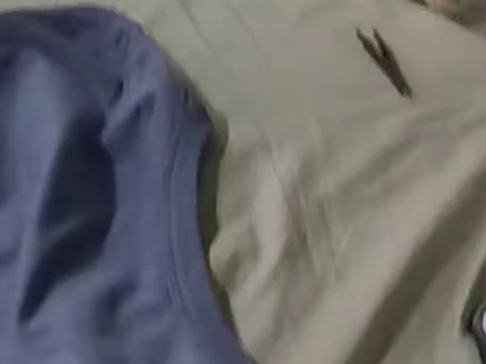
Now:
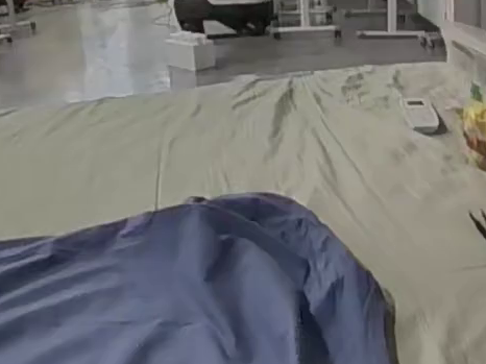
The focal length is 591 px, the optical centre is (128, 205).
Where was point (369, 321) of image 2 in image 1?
[178, 151]
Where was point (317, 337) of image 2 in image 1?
[102, 173]
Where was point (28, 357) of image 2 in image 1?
out of view
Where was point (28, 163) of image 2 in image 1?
out of view
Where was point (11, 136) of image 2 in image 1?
out of view
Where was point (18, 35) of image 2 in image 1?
out of view
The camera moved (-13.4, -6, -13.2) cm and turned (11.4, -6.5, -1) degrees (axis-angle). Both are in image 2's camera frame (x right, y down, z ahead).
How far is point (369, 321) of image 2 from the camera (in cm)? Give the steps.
Match in image 1: (178, 151)
Lens distortion: too large to triangulate
Depth by eye ≈ 45.8 cm
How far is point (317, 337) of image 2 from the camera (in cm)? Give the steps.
Match in image 1: (102, 173)
Lens distortion: too large to triangulate
Depth by eye ≈ 45.7 cm
